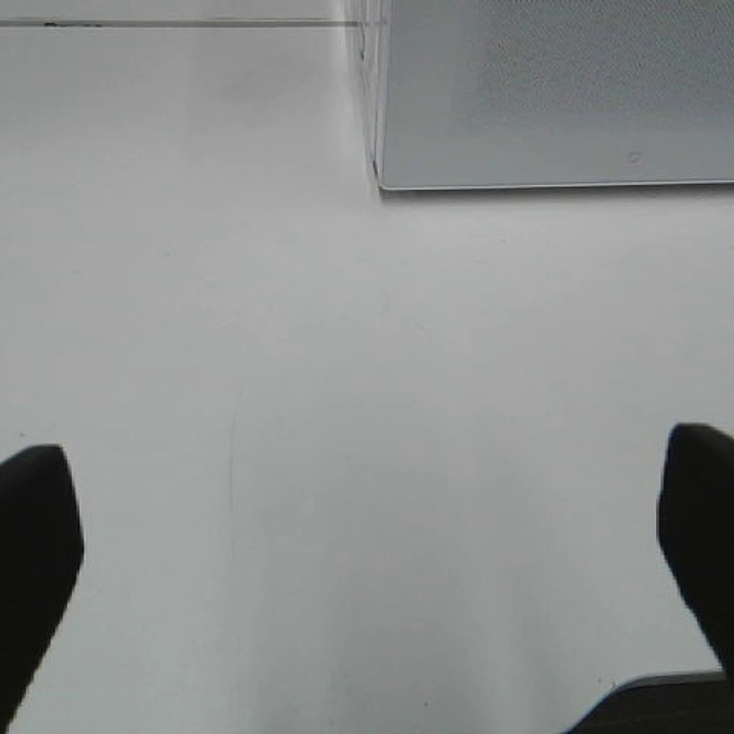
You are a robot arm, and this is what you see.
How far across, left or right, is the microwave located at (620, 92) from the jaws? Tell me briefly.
It comes to 16.3 cm to the right.

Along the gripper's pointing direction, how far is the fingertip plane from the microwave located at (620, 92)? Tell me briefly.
Approximately 39.9 cm.

